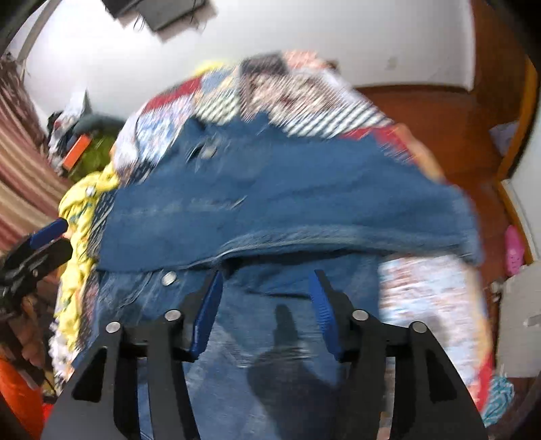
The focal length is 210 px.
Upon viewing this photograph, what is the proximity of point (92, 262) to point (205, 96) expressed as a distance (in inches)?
22.90

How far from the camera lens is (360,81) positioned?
113.7 centimetres

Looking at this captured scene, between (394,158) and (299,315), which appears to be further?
(394,158)

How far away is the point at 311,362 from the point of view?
0.417 feet

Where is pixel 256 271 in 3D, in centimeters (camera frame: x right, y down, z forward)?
(-0.7, 4.7, 19.9)

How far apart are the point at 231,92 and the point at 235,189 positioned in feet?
1.061

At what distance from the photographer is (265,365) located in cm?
13.5

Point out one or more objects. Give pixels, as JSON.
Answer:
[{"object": "crumpled garment", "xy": [78, 217]}]

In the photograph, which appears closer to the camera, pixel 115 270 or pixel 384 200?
pixel 384 200

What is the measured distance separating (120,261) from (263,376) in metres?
0.298

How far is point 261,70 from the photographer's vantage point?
0.477 m

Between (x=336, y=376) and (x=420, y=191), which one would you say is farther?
(x=420, y=191)

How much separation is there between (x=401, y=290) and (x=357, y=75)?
1.566 m

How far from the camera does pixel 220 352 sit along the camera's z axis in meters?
0.153

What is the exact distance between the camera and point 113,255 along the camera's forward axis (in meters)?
0.309

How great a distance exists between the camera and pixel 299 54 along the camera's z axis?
1.782 ft

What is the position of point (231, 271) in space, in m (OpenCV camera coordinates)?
(-0.034, 0.050, 0.212)

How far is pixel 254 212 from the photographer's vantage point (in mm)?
230
